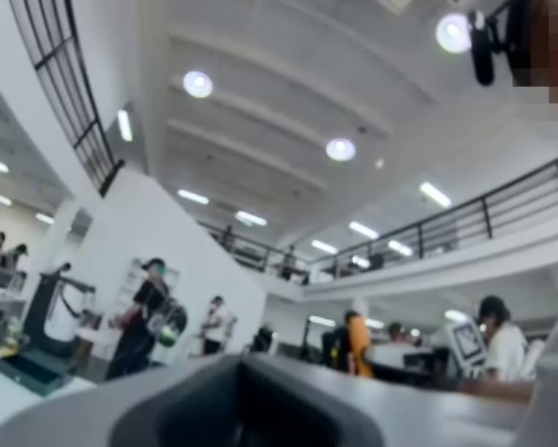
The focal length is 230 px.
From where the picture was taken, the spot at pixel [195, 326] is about 372.6 cm away.
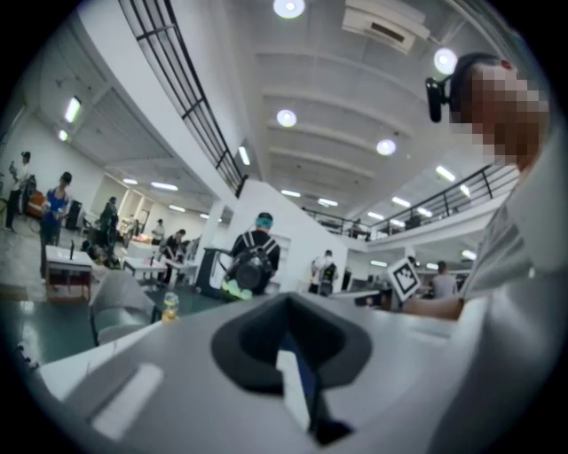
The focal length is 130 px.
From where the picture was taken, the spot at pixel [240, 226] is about 403.1 cm away.
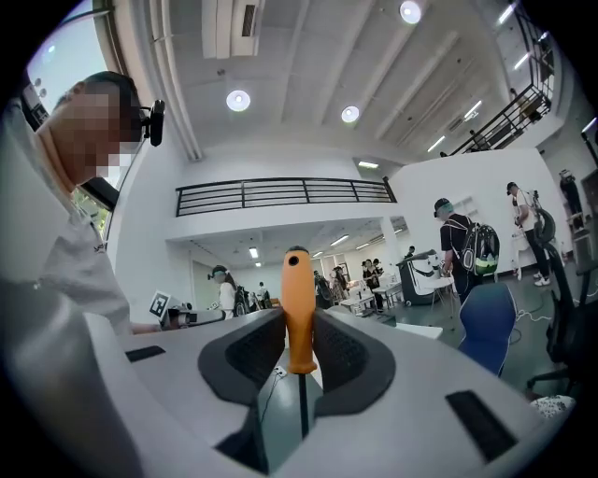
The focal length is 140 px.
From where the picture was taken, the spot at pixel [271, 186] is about 318.2 cm away.
